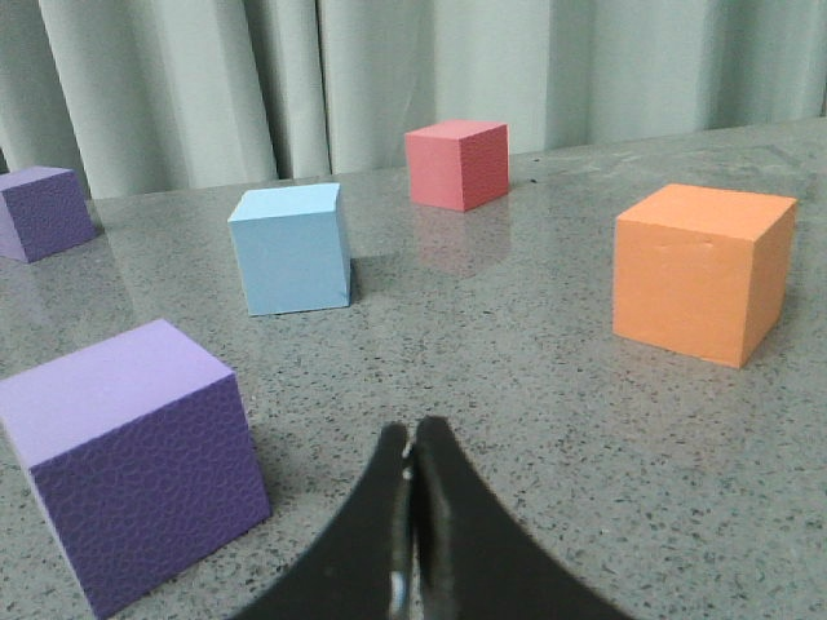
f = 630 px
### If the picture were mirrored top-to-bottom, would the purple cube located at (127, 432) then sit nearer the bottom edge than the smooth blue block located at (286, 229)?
no

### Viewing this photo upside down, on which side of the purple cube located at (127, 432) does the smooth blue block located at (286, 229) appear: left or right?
left

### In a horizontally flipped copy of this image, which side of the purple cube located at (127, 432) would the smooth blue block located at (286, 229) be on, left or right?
left

